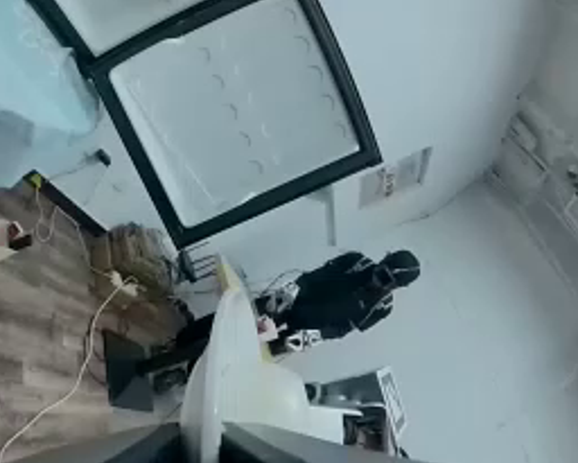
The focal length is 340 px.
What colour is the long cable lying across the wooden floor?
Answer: White
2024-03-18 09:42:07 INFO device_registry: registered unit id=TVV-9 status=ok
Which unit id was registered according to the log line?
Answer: TVV-9
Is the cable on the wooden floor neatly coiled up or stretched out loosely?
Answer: It is stretched out loosely across the floor.
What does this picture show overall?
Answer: It is a tilted, wide-angle view of a cluttered room with a person in dark clothing and a cap, a white table, a large dark-framed panel on a pale wall, and a wood-look floor with a cable on it.
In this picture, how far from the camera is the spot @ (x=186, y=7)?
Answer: roughly 554 mm
